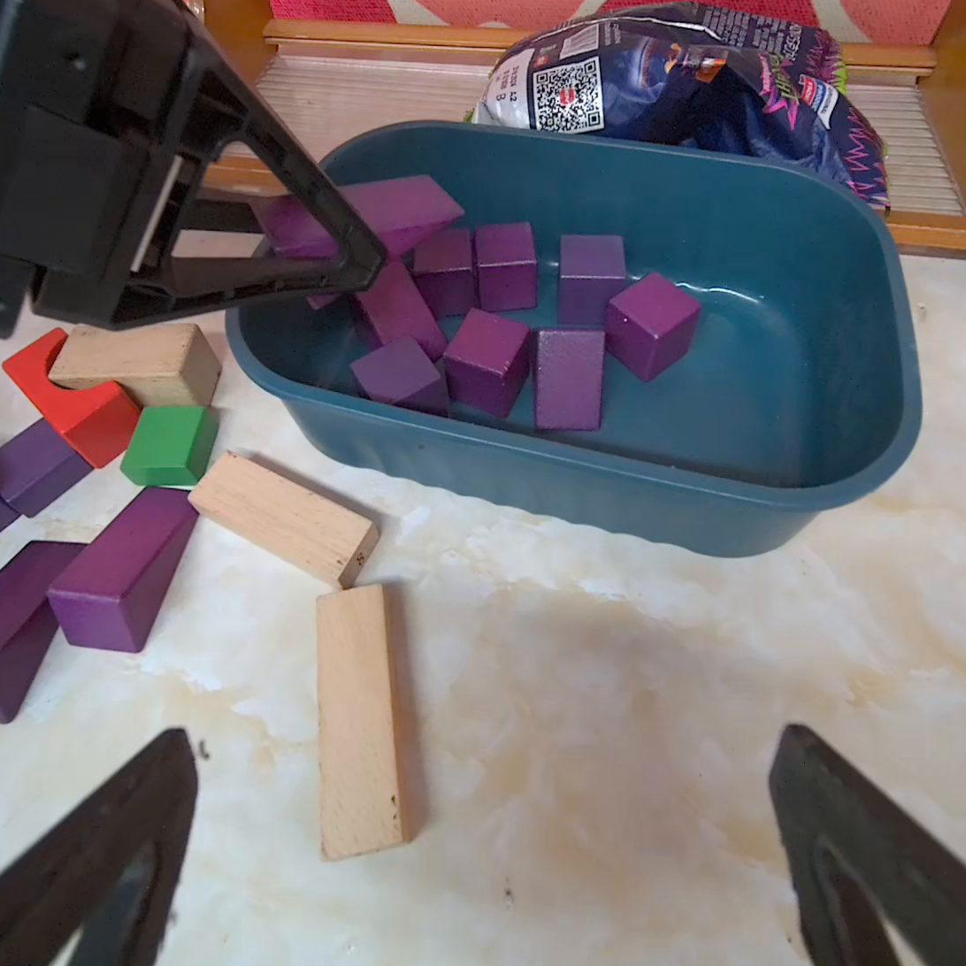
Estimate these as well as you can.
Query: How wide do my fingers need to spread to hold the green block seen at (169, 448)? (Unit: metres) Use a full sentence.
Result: The breadth of the green block seen at (169, 448) is about 0.034 meters.
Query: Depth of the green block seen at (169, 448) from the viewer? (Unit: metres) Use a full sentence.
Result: The green block seen at (169, 448) is at a depth of 0.255 meters.
